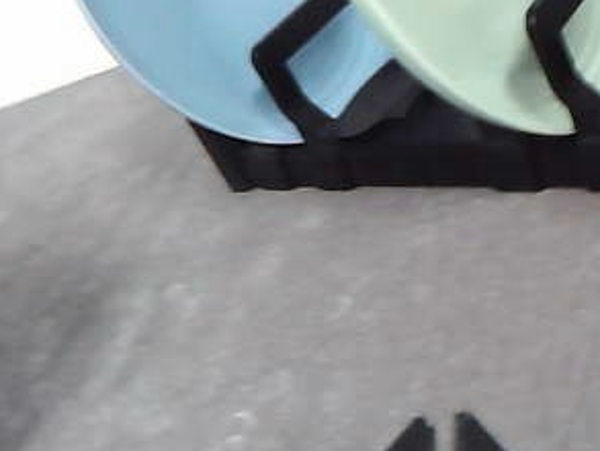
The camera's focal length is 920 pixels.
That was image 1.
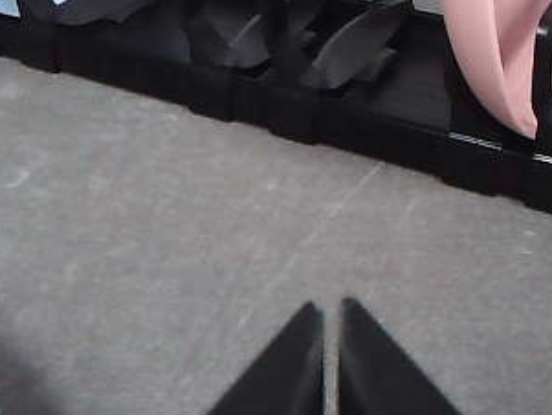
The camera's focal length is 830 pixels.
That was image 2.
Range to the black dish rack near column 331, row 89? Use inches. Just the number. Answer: 14.8
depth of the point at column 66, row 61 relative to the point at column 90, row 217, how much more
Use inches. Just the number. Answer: 3.6
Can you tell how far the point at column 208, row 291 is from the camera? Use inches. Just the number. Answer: 12.0
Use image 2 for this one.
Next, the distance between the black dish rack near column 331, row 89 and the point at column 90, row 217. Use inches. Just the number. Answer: 4.7
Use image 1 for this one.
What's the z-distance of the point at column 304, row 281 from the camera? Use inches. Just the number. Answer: 16.1
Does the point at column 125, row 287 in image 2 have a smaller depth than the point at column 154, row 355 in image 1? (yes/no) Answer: Yes.
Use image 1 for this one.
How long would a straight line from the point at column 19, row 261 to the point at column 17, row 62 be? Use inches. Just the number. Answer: 13.8
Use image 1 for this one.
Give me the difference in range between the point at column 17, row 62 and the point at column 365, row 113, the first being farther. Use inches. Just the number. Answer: 15.8
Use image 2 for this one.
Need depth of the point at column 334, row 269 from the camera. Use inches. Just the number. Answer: 12.1
